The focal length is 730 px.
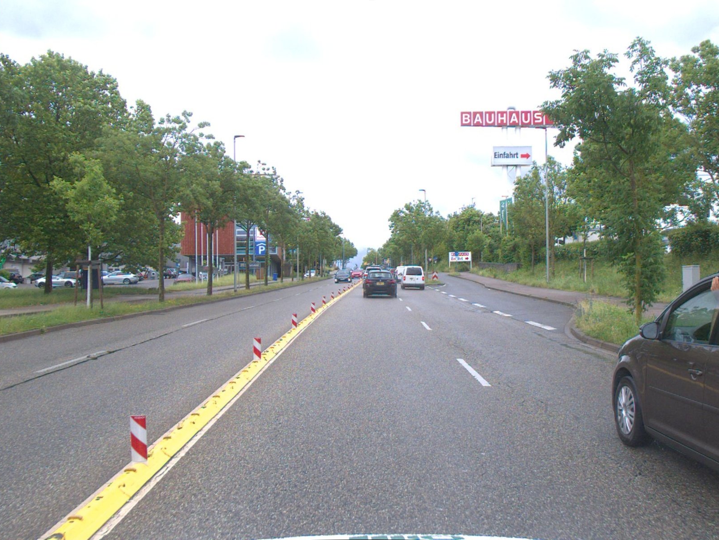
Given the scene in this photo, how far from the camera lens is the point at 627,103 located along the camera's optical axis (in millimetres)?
14547

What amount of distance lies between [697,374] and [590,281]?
38798mm

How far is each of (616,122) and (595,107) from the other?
52 centimetres

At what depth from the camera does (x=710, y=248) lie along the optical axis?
3425cm

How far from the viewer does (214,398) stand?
7.99 meters

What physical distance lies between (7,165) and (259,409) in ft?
123

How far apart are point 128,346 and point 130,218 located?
1163 inches

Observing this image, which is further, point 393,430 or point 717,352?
point 393,430

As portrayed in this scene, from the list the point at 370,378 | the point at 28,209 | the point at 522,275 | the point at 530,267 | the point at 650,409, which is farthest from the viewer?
the point at 530,267

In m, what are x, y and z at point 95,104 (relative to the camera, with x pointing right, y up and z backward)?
(-13.91, 8.33, -38.45)

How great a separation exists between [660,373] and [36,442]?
5.51 meters

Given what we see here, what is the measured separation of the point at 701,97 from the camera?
77.1 ft

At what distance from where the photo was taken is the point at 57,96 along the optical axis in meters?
39.7

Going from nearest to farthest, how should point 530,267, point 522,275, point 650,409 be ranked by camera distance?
point 650,409 < point 522,275 < point 530,267

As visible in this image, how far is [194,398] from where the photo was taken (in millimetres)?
8748

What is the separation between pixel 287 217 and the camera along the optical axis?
208 feet

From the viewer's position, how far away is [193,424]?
6.82m

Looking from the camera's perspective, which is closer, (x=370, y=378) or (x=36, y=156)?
(x=370, y=378)

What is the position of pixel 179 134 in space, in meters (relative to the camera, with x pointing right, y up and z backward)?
(-8.02, 5.71, -32.30)

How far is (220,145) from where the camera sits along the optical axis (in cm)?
4268

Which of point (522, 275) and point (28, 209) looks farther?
point (522, 275)

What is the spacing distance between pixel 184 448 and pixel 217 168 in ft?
115

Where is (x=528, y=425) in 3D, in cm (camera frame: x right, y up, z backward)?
(172, -150, -735)
